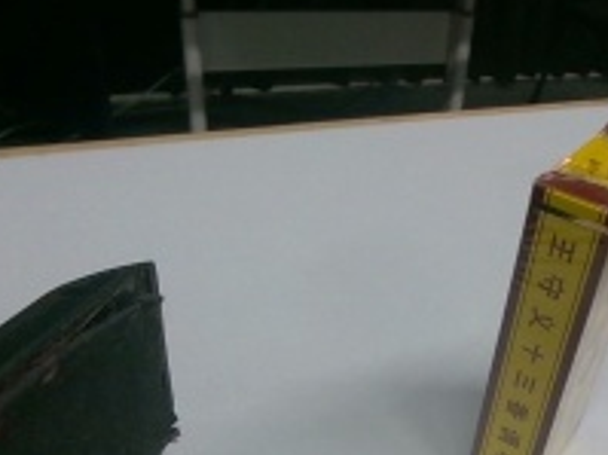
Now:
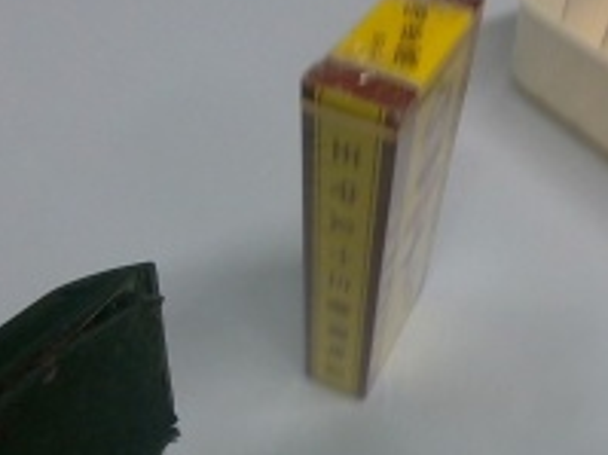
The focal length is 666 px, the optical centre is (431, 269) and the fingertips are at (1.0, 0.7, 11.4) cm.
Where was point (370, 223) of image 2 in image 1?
[569, 320]
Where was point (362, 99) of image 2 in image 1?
[585, 200]
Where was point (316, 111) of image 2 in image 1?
[541, 210]
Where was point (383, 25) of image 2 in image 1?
[596, 155]
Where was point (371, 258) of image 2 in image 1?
[562, 357]
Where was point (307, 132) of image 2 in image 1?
[528, 230]
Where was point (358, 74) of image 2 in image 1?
[582, 182]
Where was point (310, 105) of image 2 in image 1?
[537, 205]
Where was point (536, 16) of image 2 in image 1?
out of view
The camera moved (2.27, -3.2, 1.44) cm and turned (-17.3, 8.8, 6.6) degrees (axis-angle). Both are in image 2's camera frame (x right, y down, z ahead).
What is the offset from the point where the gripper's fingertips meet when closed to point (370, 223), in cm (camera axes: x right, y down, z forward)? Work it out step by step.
Same point in image 1: (569, 320)
Lens distortion: small
With the camera's turn undone = (569, 320) rotated by (17.3, -8.8, -6.6) degrees = (460, 107)
Parallax in y = 107 - 223 = -116 px
Pixels from centre = 107 - 269 = -162 px
Depth = (focal length × move down - pixels from centre × move ahead) / parallax = (666 × (-3.2) - (-162) × 1.44) / (-116) = (-2131.2 - (-233.28)) / (-116) = -1897.92 / (-116) = 16.4 cm
Right of the camera = (x - centre x) × depth / focal length = (370 - 431) × 16.4 / 666 = -1.5 cm
Down from the camera = (y - centre y) × depth / focal length = (223 - 269) × 16.4 / 666 = -1.1 cm
From the fingertips = (right, down, depth) - fingertips = (-1.5, -1.1, 16.4) - (1.0, 0.7, 11.4) = (-2.5, -1.8, 5.0) cm
Between the fingers? no
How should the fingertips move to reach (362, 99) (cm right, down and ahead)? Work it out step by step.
Same point in image 1: (585, 200)
Lens distortion: small
With the camera's turn undone = (585, 200) rotated by (17.3, -8.8, -6.6) degrees = (466, -25)
Parallax in y = -25 - 99 = -124 px
Pixels from centre = -25 - 269 = -294 px
Depth = (focal length × move down - pixels from centre × move ahead) / parallax = (666 × (-3.2) - (-294) × 1.44) / (-124) = (-2131.2 - (-423.36)) / (-124) = -1707.84 / (-124) = 13.8 cm
Right of the camera = (x - centre x) × depth / focal length = (362 - 431) × 13.8 / 666 = -1.4 cm
Down from the camera = (y - centre y) × depth / focal length = (99 - 269) × 13.8 / 666 = -3.5 cm
From the fingertips = (right, down, depth) - fingertips = (-1.4, -3.5, 13.8) - (1.0, 0.7, 11.4) = (-2.4, -4.2, 2.4) cm
Between the fingers? no
